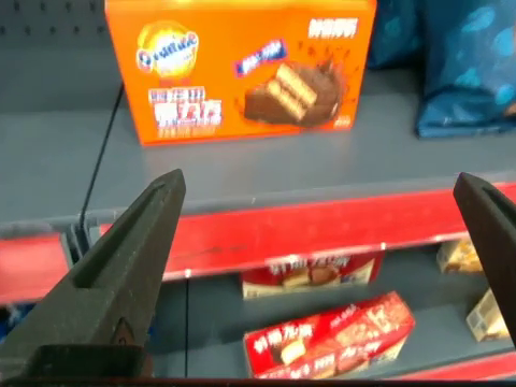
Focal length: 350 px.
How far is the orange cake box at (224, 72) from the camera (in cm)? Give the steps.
Real size ≈ 17.9 cm
Edge pixels: (122, 72), (362, 72)
Size in pixels = 362 - 122 = 240 px
Distance = focal length * real size / size in pixels = 350 * 17.9 / 240 = 26.1 cm
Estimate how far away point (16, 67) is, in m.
0.354
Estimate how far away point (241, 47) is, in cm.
24.4
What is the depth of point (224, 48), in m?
0.240
